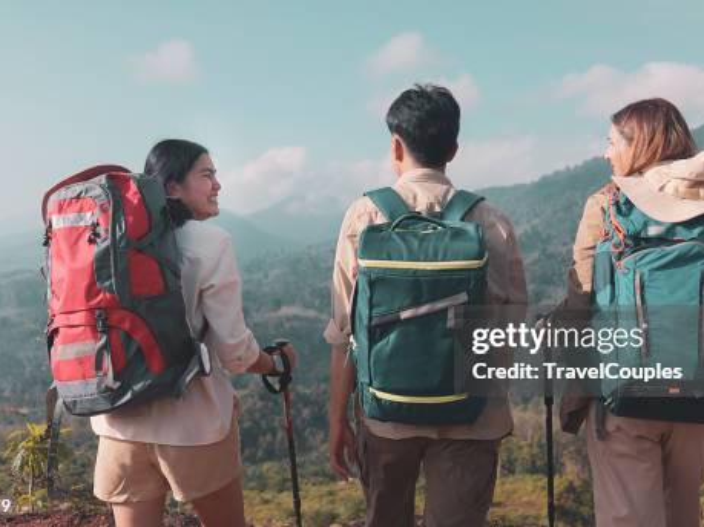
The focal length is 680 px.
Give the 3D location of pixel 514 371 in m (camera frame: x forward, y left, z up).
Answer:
(2.37, -0.57, -0.38)

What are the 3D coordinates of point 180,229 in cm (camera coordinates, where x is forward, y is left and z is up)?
(225, 57, 11)

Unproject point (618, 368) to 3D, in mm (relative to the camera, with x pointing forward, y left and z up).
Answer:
(2119, -845, -333)

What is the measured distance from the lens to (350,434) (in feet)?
8.17

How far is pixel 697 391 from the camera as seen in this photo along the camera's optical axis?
6.62 feet

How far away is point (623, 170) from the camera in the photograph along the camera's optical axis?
2268 millimetres

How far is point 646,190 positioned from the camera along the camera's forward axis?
6.92 ft

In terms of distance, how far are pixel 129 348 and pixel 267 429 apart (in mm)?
50354

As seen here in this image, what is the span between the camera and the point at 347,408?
2.43 metres

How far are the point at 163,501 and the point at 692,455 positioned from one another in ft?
5.84

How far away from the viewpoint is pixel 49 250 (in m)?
2.26

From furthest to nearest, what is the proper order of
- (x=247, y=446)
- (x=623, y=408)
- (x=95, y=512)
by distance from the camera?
(x=247, y=446) > (x=95, y=512) > (x=623, y=408)

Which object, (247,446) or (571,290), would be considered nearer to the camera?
(571,290)

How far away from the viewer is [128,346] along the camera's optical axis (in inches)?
83.0

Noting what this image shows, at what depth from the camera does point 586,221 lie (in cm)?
228

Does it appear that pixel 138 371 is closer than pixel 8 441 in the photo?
Yes

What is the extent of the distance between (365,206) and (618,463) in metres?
1.20

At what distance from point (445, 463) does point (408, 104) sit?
121 cm

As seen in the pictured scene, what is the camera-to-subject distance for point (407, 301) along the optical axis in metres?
2.10

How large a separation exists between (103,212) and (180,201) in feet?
0.90

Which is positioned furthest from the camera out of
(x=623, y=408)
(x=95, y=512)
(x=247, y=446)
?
(x=247, y=446)

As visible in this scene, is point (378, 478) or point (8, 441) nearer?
point (378, 478)

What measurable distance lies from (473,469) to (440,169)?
3.35ft
